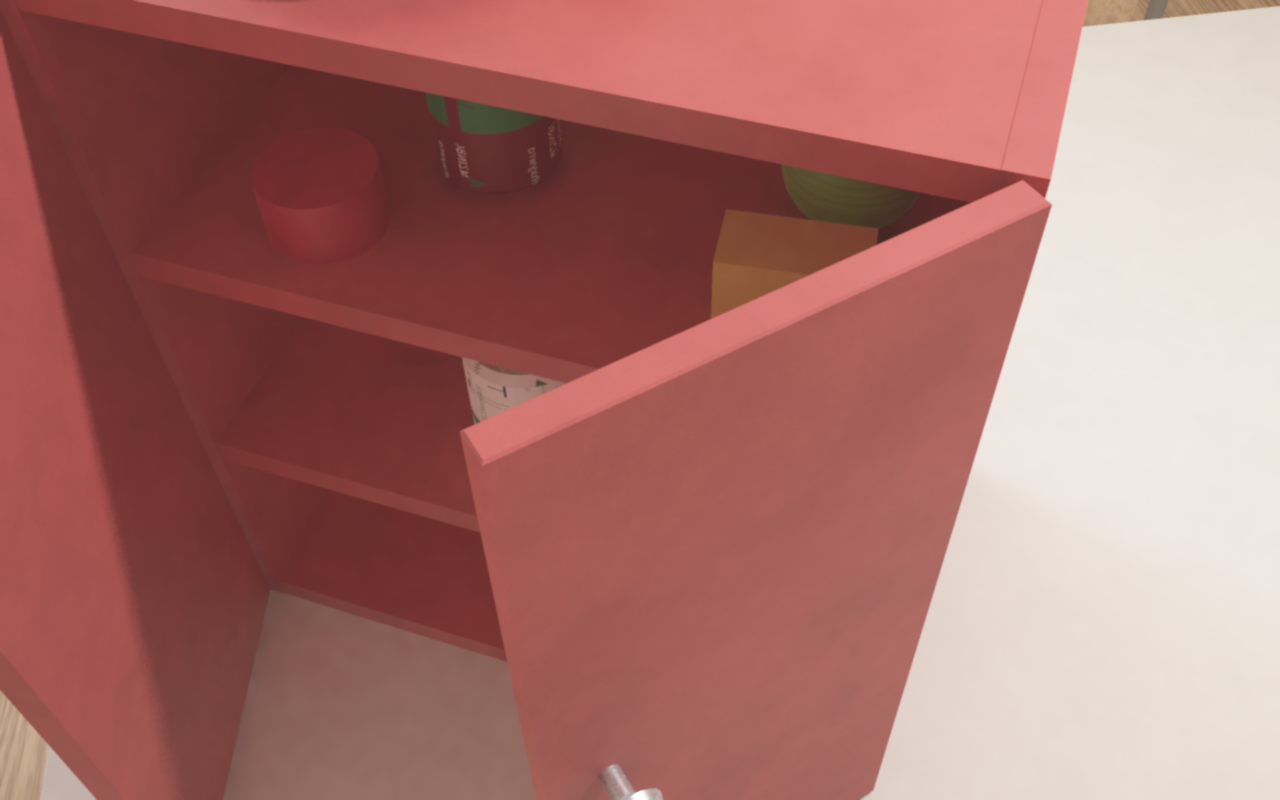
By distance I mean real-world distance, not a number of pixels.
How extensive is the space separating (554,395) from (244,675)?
0.53 meters

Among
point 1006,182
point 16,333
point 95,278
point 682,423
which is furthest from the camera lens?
point 95,278

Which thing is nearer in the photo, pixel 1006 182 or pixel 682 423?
pixel 682 423

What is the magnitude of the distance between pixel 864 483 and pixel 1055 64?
6.47 inches

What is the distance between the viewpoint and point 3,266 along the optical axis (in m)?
0.51

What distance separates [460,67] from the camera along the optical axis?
1.491 ft

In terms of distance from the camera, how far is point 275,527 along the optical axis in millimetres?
823

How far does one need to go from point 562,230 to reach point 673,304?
0.244 ft

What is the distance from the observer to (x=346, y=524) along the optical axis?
871 mm

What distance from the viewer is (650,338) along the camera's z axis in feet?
1.87

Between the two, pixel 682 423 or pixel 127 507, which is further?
pixel 127 507

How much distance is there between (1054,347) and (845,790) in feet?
1.40

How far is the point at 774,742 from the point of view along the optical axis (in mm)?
606

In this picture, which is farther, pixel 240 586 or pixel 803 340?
pixel 240 586

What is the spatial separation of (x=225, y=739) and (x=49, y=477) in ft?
0.91

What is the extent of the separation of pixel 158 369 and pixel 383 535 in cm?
23.9

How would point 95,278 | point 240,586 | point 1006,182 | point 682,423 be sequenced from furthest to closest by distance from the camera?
point 240,586, point 95,278, point 1006,182, point 682,423

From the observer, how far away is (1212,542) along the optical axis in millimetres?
867

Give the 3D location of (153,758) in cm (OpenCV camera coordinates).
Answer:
(-25.4, 18.7, 65.7)

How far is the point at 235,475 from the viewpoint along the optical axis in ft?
2.49

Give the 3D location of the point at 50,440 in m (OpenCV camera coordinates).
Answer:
(-0.257, 0.018, 0.549)

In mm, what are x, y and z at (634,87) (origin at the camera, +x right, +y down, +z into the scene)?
(-2, -110, 443)

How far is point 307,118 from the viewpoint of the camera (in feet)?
2.22
